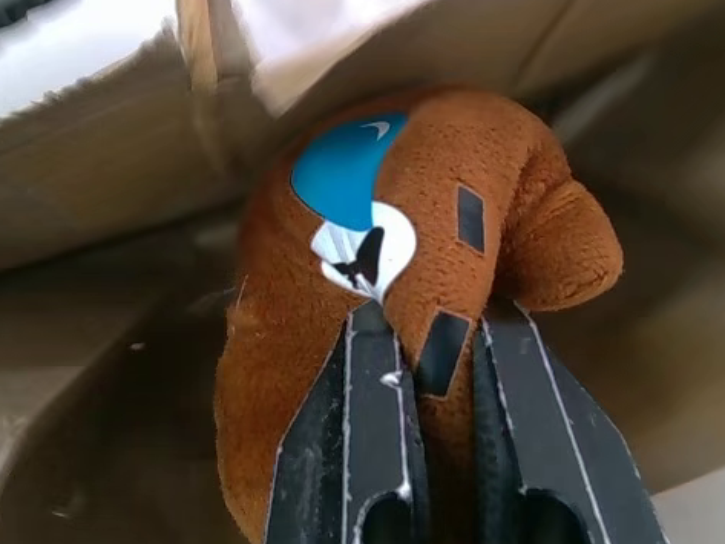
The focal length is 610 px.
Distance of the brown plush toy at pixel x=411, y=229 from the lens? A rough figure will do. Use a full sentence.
The brown plush toy at pixel x=411, y=229 is at a depth of 8 cm.

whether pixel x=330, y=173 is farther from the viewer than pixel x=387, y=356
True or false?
True.

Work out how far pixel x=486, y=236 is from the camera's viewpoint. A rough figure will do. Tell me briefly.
The camera sees pixel x=486, y=236 at a depth of 8 cm.

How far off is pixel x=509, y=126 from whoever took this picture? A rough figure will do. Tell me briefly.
Measured from the camera, pixel x=509, y=126 is 9 cm away.

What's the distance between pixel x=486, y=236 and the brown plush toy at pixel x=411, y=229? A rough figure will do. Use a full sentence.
Measured in 3D, the distance from pixel x=486, y=236 to the brown plush toy at pixel x=411, y=229 is 1 cm.

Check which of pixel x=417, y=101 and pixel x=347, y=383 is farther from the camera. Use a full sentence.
Of pixel x=417, y=101 and pixel x=347, y=383, the one with the larger depth is pixel x=417, y=101.

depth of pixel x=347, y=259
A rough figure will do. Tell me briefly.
The camera depth at pixel x=347, y=259 is 9 cm.

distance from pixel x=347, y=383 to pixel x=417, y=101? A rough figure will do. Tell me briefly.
The 3D distance between pixel x=347, y=383 and pixel x=417, y=101 comes to 5 cm.

